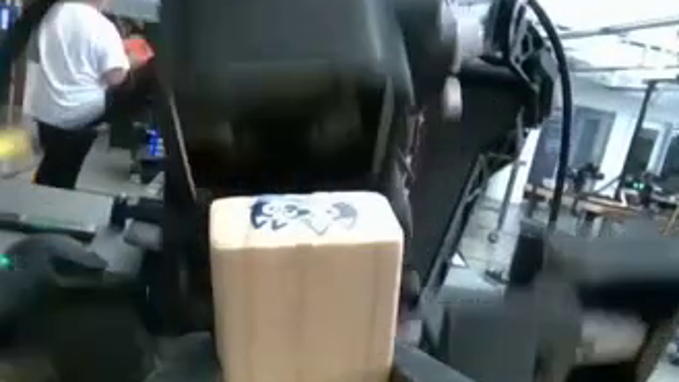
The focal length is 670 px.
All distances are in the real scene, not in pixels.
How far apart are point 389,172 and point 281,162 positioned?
1.01 inches

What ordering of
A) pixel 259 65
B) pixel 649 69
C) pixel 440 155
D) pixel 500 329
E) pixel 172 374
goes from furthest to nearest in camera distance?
pixel 649 69 → pixel 440 155 → pixel 500 329 → pixel 259 65 → pixel 172 374

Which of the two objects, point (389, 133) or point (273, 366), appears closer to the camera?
point (273, 366)

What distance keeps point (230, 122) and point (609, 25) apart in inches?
198.35

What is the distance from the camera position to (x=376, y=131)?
151 mm

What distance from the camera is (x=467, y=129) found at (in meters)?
0.48

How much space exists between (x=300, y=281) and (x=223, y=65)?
6.7cm

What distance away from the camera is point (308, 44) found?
5.61 inches

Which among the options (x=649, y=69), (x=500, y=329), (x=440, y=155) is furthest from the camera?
(x=649, y=69)

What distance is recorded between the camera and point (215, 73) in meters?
0.14

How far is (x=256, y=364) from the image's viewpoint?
92 millimetres

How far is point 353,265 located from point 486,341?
82mm

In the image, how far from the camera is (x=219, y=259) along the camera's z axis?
0.283ft

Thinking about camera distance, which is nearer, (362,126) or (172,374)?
(172,374)

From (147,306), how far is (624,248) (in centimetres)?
11.1

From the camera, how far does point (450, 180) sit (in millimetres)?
474

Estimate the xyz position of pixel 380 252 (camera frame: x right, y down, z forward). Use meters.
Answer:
(0.005, 0.008, 0.090)

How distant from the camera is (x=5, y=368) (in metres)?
0.14

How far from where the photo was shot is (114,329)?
14.7 cm

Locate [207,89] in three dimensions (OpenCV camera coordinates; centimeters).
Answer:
(-2.8, -2.1, 14.1)

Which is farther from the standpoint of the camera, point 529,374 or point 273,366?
point 529,374

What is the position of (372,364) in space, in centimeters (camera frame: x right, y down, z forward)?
(0.5, 2.5, 9.6)

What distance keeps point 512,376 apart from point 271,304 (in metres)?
0.09
